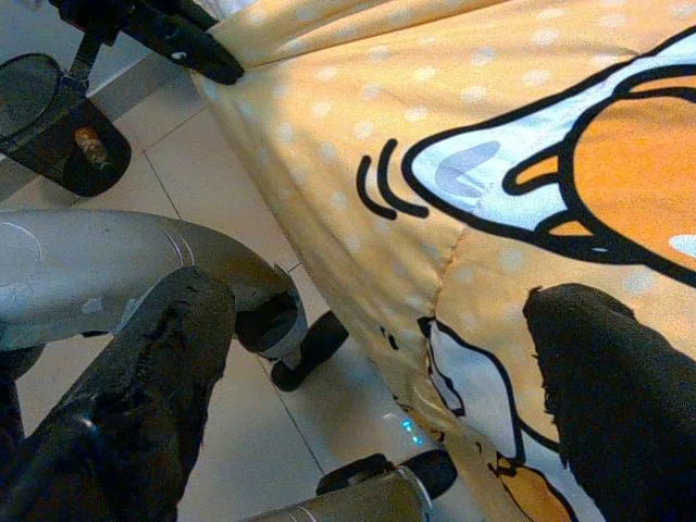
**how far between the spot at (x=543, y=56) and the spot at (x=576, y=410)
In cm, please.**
About 20.0 cm.

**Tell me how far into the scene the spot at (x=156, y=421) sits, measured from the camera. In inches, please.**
2.5 in, roughly.

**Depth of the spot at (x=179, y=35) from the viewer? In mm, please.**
Roughly 250 mm.

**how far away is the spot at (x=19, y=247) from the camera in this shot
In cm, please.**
About 26.4 cm.

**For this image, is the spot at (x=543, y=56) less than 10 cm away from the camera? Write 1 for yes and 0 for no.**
0

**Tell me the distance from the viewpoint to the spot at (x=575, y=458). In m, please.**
0.083 m, roughly.

